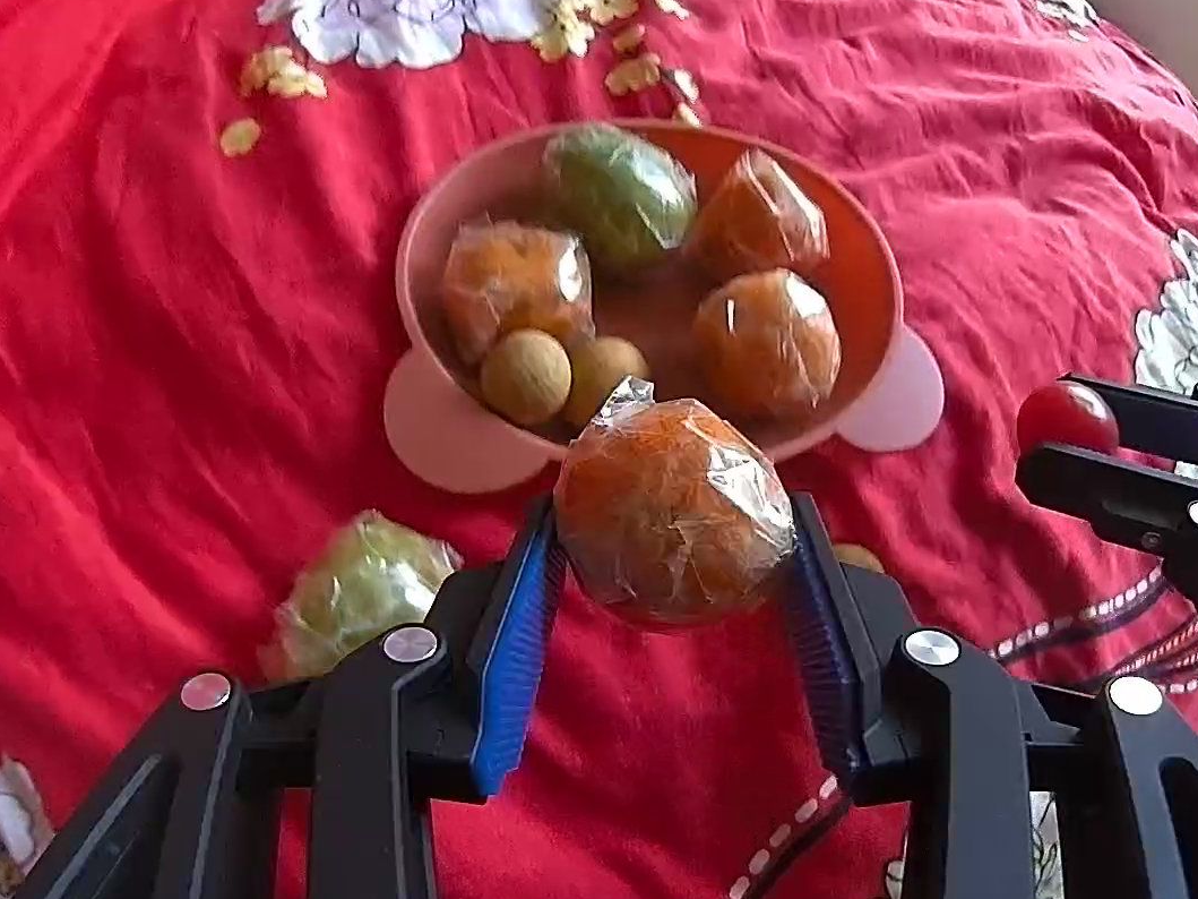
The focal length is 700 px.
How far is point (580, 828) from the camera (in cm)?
13.3
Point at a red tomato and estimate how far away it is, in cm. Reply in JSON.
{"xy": [1072, 414], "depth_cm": 15.4}
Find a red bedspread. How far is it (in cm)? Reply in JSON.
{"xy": [98, 337], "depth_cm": 16.2}
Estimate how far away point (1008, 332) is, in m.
0.231
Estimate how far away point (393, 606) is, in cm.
12.8
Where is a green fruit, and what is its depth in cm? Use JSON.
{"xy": [620, 189], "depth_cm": 20.0}
